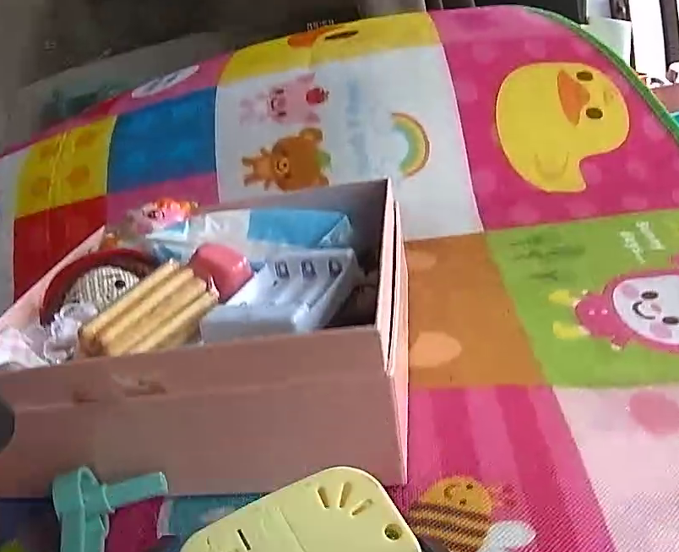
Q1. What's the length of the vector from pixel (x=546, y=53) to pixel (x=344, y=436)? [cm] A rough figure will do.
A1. 42 centimetres

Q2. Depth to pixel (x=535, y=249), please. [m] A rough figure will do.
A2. 0.43 metres

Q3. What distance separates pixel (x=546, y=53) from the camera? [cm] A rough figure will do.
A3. 51 centimetres

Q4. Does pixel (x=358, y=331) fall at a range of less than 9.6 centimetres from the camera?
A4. no

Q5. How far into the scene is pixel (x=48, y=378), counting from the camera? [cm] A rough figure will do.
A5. 23 centimetres

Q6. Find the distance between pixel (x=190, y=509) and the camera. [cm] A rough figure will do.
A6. 24 centimetres

